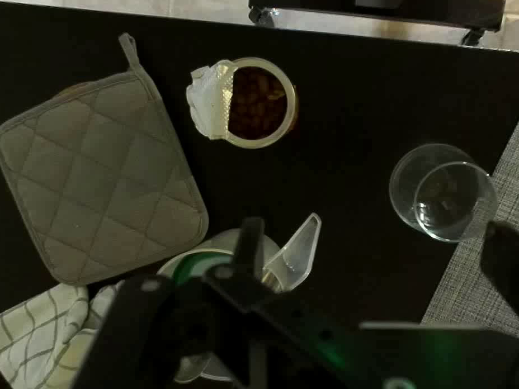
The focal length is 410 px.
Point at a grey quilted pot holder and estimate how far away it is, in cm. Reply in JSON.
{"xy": [91, 156], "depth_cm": 45.2}
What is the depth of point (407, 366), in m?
0.076
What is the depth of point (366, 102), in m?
0.442
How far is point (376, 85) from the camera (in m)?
0.438
